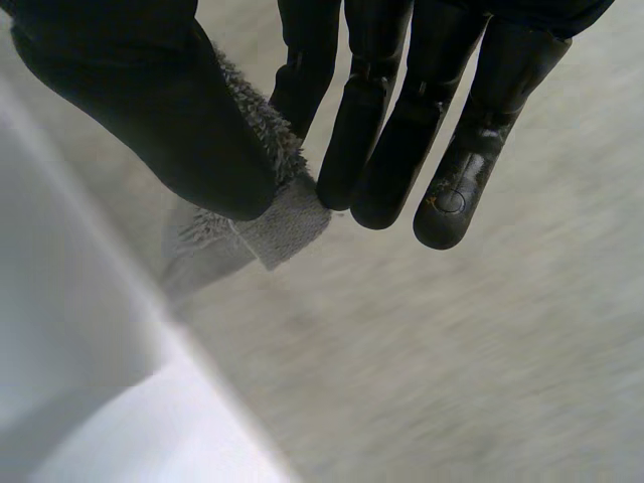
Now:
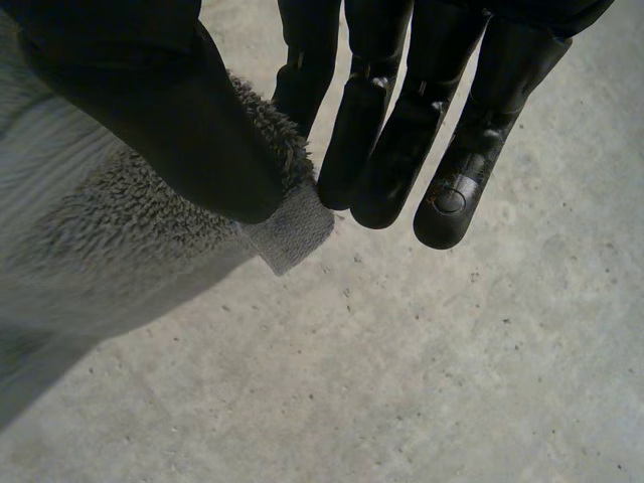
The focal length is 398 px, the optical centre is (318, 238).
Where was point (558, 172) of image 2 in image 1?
out of view
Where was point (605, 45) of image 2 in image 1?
out of view
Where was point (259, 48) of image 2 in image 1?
out of view
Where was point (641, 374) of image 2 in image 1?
out of view
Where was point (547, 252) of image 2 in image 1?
out of view
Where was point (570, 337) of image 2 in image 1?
out of view
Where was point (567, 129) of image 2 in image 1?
out of view
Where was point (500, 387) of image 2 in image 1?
out of view
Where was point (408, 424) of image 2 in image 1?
out of view
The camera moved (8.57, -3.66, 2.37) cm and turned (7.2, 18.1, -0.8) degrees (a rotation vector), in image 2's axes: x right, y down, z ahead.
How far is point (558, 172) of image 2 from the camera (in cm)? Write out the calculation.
Match in image 1: out of view, so can't triangulate
Estimated depth ≈ 41.8 cm
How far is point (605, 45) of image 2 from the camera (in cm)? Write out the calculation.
Match in image 1: out of view, so can't triangulate
Estimated depth ≈ 44.7 cm
